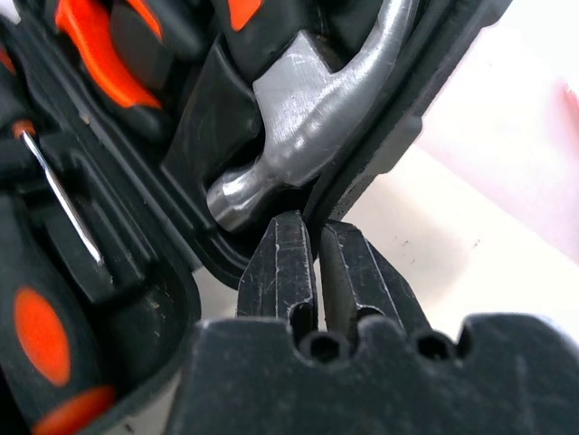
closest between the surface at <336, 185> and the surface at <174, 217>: The surface at <336, 185>
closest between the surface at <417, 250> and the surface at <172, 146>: The surface at <172, 146>
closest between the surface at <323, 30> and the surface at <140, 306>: The surface at <323, 30>
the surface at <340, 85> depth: 9.0cm
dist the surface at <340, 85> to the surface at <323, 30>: 2.0cm
